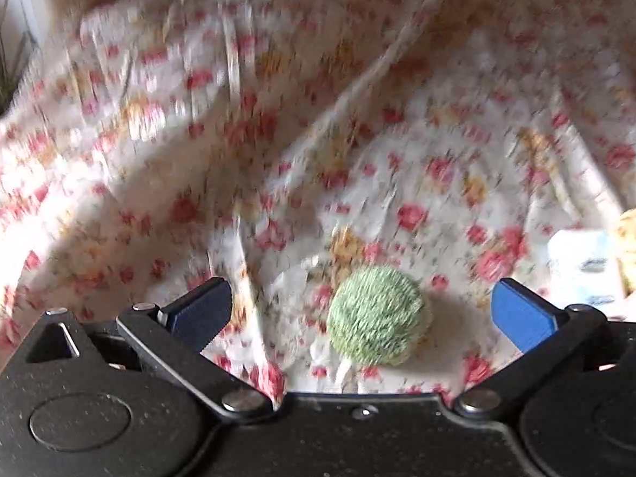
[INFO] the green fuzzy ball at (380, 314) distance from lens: 22.3 centimeters.
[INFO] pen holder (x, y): Not in the image.
